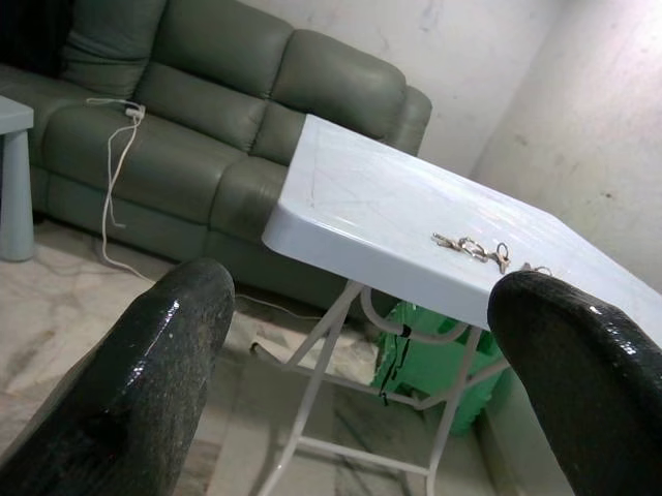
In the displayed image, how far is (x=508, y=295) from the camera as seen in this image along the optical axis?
0.093 meters

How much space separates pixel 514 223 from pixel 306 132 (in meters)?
0.443

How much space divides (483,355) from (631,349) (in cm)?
102.4

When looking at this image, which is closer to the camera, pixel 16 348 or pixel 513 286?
pixel 513 286

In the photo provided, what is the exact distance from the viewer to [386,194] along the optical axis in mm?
628

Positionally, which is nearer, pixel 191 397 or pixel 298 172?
pixel 191 397

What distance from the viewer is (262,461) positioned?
0.949 meters

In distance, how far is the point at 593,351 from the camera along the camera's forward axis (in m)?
0.068

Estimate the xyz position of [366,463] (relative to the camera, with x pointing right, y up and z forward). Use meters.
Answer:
(0.067, -0.540, 1.039)

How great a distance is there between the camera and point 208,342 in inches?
3.30

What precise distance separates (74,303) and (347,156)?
87.7 cm

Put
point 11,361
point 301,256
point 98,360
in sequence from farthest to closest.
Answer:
point 11,361 > point 301,256 > point 98,360

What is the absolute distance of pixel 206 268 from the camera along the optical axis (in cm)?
9.1

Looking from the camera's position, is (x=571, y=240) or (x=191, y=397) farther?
(x=571, y=240)

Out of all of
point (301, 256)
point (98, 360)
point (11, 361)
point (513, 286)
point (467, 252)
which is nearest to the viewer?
point (98, 360)

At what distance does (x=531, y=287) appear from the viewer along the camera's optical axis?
0.086 meters

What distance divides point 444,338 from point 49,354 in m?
0.910

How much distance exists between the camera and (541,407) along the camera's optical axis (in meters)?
0.083

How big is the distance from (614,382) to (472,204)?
0.795 metres

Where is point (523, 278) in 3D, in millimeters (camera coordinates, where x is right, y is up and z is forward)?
(40, -7, 90)

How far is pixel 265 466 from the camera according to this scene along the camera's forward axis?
94.1 centimetres

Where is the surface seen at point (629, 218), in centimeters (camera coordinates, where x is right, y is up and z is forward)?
(74.1, 7.4, 106.8)

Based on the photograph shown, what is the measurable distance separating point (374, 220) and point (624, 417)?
0.425 meters
